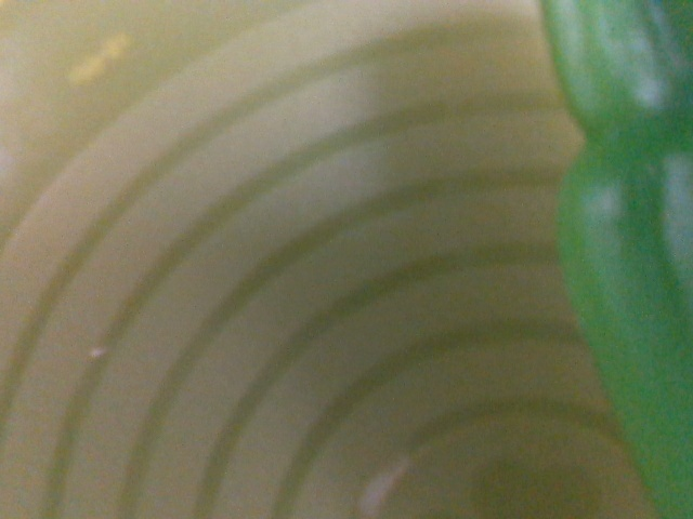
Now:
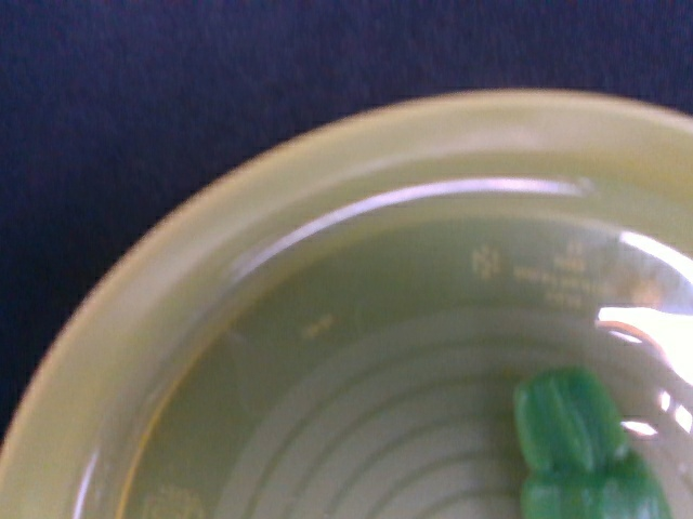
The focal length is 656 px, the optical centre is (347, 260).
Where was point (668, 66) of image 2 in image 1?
out of view
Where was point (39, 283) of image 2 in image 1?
out of view
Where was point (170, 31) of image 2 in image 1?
out of view
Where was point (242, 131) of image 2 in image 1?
out of view
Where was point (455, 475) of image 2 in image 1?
[411, 322]
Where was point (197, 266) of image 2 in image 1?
out of view
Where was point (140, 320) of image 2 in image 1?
out of view
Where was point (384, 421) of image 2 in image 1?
[255, 230]
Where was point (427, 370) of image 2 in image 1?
[329, 115]
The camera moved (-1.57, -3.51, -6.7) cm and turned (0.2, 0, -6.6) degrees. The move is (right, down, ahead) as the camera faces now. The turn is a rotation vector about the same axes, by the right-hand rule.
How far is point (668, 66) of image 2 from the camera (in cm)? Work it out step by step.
Match in image 1: out of view, so can't triangulate
Depth ≈ 12.8 cm
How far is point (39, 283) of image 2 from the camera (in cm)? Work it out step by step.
Match in image 1: out of view, so can't triangulate
Depth ≈ 13.2 cm
